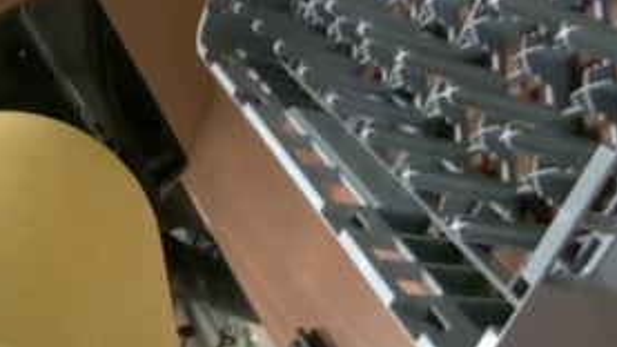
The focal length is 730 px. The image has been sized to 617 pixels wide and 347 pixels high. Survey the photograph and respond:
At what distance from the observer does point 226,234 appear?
0.83 meters

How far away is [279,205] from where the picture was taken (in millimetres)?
741

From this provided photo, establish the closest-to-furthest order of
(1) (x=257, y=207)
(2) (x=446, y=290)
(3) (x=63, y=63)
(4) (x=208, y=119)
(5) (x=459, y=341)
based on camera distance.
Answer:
(3) (x=63, y=63) < (5) (x=459, y=341) < (2) (x=446, y=290) < (1) (x=257, y=207) < (4) (x=208, y=119)

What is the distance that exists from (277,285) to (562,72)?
0.36 metres

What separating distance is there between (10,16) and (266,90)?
0.45m

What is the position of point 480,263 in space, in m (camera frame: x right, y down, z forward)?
(0.102, 0.055, 0.465)

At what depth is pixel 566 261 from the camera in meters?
0.35

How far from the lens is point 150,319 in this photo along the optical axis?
0.301ft

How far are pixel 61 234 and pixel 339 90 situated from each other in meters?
0.52

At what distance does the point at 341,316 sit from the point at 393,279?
20.4cm

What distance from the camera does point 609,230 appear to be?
331 mm

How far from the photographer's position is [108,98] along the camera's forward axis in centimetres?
18.1

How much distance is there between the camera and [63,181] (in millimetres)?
105

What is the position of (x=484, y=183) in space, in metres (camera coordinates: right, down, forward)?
(0.104, 0.006, 0.461)

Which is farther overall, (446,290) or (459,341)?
(446,290)

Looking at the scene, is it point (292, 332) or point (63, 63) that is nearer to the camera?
point (63, 63)

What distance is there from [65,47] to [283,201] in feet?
1.85

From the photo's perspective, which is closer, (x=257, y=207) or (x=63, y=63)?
(x=63, y=63)

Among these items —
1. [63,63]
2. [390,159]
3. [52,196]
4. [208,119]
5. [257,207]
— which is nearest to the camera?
[52,196]

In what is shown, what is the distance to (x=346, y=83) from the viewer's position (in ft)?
1.94

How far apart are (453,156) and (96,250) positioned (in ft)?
1.41

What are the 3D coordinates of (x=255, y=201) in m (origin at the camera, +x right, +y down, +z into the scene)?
(-0.060, 0.030, 0.787)

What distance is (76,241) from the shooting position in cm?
9.0
